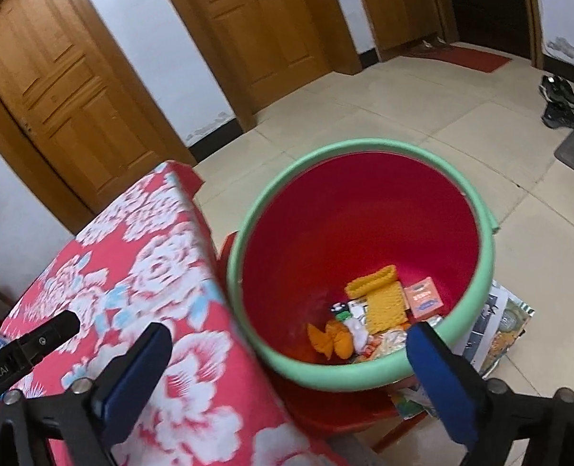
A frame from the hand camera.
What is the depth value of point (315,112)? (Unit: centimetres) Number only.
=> 160.6
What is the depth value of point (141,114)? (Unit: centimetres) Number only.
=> 157.5
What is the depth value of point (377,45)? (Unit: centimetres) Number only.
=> 175.1
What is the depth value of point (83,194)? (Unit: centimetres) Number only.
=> 173.1
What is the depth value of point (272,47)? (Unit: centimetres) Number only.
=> 172.4
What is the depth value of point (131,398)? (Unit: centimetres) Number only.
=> 7.1
